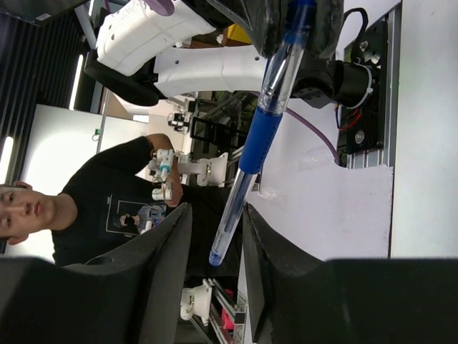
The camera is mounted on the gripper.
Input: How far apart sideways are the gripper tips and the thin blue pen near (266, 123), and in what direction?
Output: My estimate is 2.0 centimeters right.
